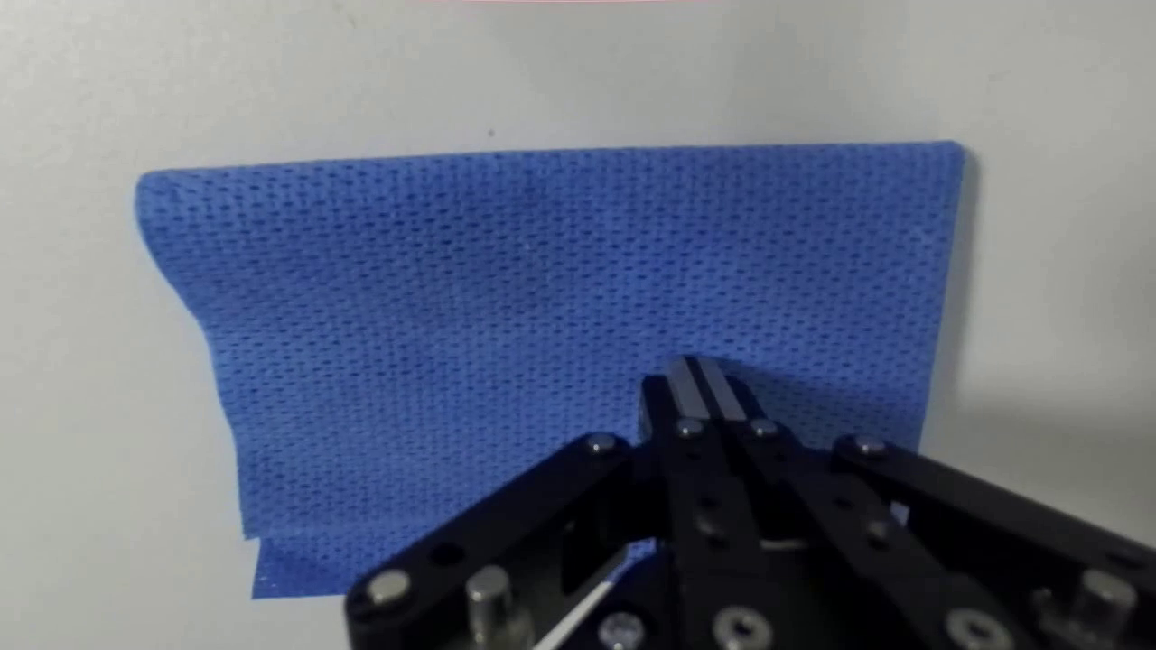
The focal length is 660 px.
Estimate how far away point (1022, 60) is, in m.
0.163
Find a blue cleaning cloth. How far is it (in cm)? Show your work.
Location: (443, 301)
Endpoints: (218, 384), (935, 342)
Size in the image = √((935 - 218)² + (384 - 342)²) = 718 px
True size ≈ 19.1 cm
Depth = focal length × true size / size in the image = 660 × 19.1 / 718 = 17.6 cm
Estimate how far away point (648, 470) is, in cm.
12.3
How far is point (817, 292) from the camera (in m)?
0.169
